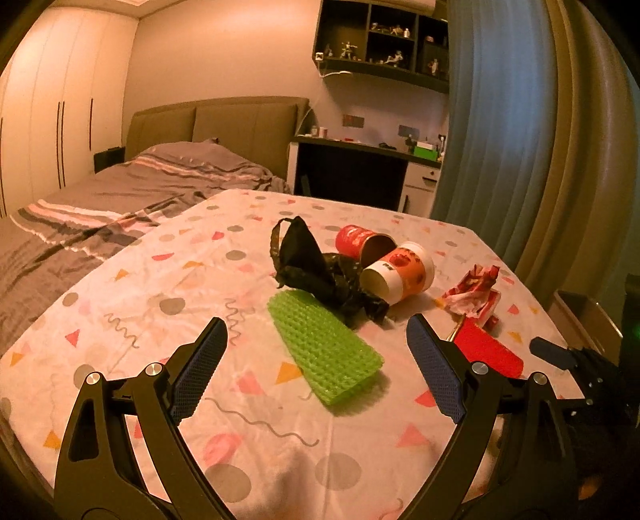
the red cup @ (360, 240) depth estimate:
31.5 centimetres
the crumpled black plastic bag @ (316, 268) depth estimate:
23.6 centimetres
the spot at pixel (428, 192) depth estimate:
131.9 centimetres
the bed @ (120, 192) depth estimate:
97.4 centimetres
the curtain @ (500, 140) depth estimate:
64.0 centimetres
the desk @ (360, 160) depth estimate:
145.2 centimetres
